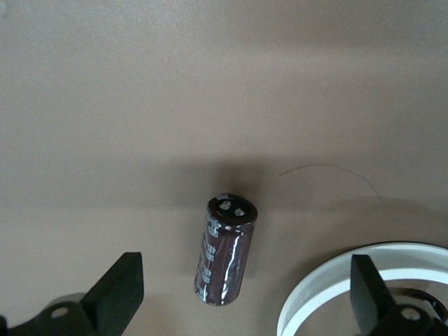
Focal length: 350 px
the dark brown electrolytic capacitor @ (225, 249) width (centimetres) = 3
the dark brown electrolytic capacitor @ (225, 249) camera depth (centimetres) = 20
